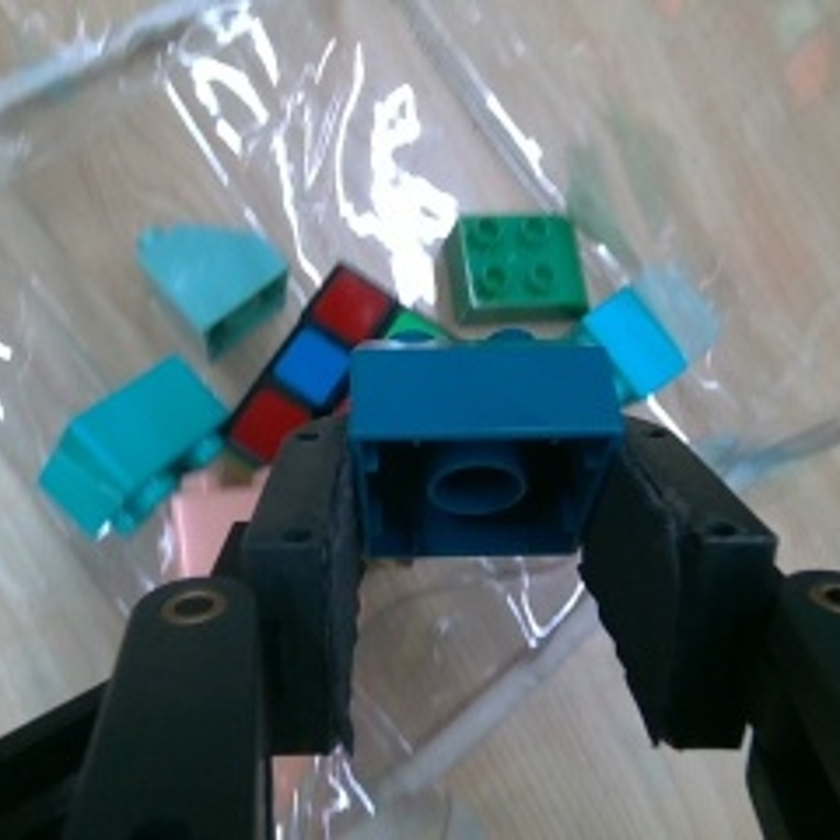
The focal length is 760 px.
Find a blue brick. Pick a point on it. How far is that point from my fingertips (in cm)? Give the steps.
Where the fingertips would meet: pixel (472, 464), depth ≈ 11.2 cm
Blue brick: pixel (141, 439), depth ≈ 15.9 cm
Ahead = object depth - fingertip depth = 15.9 - 11.2 = 4.7 cm
Right of the fingertips ≈ -6.5 cm
Down from the fingertips ≈ -0.3 cm
Total distance = sqrt(ahead^2 + right^2 + down^2) = sqrt(4.7^2 + (-6.5)^2 + (-0.3)^2) = 8.0 cm
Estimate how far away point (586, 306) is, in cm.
24.8
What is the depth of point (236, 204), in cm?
24.8
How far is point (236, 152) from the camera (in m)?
0.252
